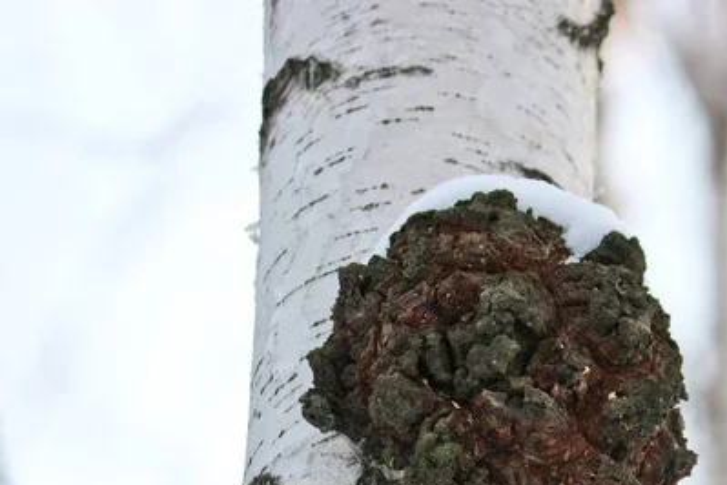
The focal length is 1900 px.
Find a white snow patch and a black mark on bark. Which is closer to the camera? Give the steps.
White snow patch: at (529, 199), depth ≈ 105.3 cm
Black mark on bark: at (316, 79), depth ≈ 122.7 cm
Depths: 105.3 < 122.7
Closer to the camera: white snow patch
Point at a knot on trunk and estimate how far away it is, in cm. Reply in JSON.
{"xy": [514, 385], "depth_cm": 96.2}
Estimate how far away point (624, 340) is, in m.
0.989
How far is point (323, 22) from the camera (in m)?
1.262
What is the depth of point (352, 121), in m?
1.188
